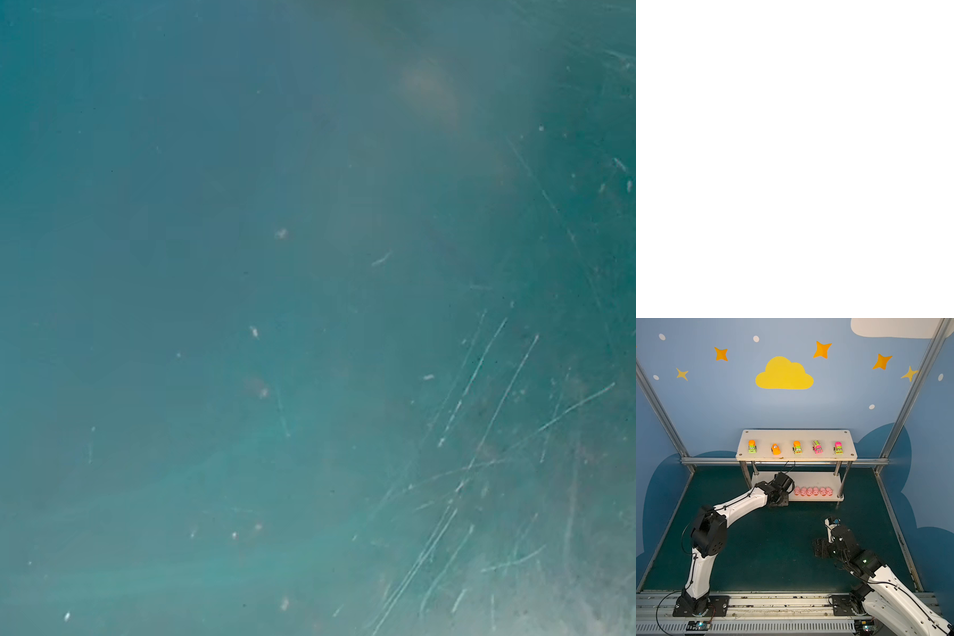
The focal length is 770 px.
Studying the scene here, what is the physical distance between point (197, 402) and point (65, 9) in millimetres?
260

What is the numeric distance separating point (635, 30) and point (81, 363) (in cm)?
28.2

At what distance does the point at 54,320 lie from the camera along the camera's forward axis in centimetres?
43.3

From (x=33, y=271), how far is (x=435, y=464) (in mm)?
262

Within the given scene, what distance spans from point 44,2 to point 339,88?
24.5cm

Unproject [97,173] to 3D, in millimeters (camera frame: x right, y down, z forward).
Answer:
(-96, -65, 445)

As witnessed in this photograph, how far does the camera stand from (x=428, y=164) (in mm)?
304

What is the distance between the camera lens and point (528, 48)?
28.6 cm

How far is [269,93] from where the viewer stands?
37.7 cm

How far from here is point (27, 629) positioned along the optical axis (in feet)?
1.251

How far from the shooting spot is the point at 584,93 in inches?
10.39

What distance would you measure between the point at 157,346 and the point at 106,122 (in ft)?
0.428

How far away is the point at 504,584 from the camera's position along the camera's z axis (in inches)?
9.23

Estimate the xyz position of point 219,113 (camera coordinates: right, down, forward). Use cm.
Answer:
(-3.7, -8.7, 39.7)

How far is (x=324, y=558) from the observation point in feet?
0.937

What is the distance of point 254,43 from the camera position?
39.4cm

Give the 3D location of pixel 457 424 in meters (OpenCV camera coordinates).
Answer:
(0.048, 0.034, 0.262)

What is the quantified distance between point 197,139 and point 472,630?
0.830ft
